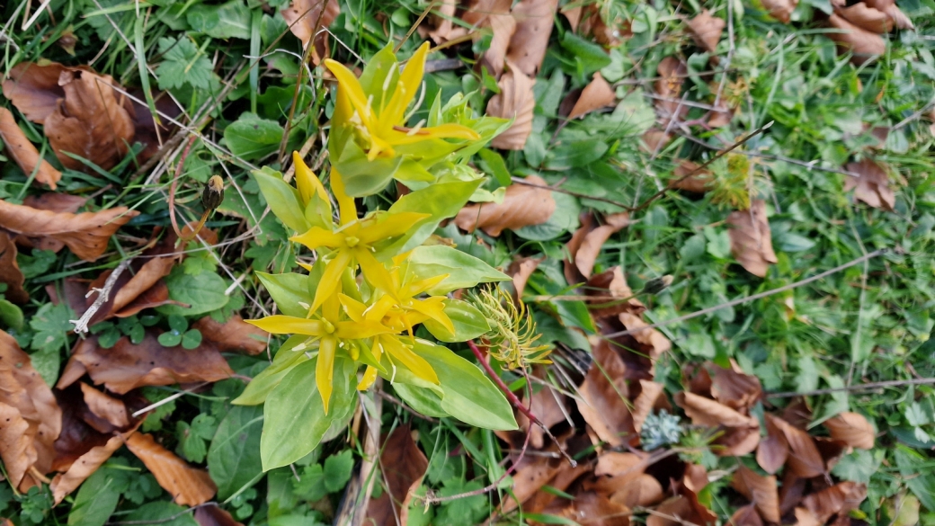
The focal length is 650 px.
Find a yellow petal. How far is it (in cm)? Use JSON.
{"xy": [325, 369], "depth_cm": 24.9}
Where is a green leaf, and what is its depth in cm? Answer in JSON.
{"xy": [301, 414], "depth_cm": 28.4}
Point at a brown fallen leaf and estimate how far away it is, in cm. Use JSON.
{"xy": [143, 364], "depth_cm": 36.2}
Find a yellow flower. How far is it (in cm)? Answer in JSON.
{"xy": [390, 110], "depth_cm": 23.2}
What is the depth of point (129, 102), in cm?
37.3
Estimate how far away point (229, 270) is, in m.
0.38
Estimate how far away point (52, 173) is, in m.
0.36
